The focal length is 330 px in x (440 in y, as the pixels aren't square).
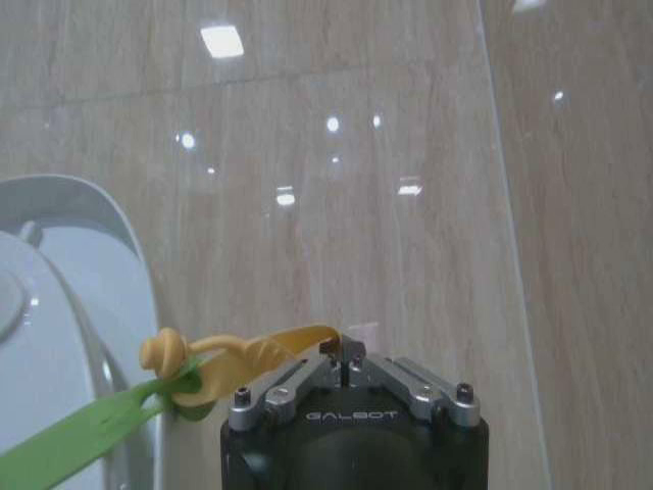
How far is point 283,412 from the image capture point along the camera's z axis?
12.8 centimetres

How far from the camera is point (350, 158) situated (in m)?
0.600

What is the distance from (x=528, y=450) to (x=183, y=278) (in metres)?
0.599

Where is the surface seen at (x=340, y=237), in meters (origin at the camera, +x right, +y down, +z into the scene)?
(0.016, -0.016, 0.579)

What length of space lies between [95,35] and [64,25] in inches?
2.95

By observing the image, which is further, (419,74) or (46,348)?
(419,74)

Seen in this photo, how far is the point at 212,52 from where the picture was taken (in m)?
0.651

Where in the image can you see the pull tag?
[245,355]

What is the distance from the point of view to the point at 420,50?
629 millimetres

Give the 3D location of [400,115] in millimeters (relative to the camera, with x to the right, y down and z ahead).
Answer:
(128, -185, 610)

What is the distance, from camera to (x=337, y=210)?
587 millimetres

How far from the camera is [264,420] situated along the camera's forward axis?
12.8cm

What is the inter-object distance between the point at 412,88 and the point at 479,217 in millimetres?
216

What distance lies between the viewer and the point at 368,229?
578mm

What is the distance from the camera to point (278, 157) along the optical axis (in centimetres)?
60.8

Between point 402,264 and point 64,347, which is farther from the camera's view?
point 402,264

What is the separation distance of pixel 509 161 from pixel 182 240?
0.585 meters

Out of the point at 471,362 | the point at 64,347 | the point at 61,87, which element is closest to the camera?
the point at 64,347
